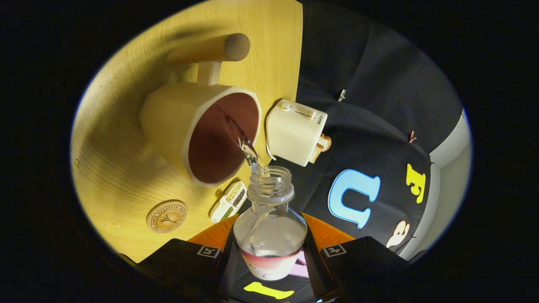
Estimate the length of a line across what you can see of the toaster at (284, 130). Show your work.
Actual size ~ 15.8 cm
Edges: (265, 124), (318, 142)
Size in the image = sqrt((318 - 265)**2 + (142 - 124)**2) = 56 px
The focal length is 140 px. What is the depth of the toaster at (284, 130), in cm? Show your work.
Depth = focal length * actual size / size in the image = 140 * 15.8 / 56 = 39.5 cm
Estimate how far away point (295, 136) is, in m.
0.37
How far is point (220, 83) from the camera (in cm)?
17.0
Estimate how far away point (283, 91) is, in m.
0.43
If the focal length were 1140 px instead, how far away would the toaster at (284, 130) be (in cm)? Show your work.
Depth = focal length * actual size / size in the image = 1140 * 15.8 / 56 = 321.6 cm
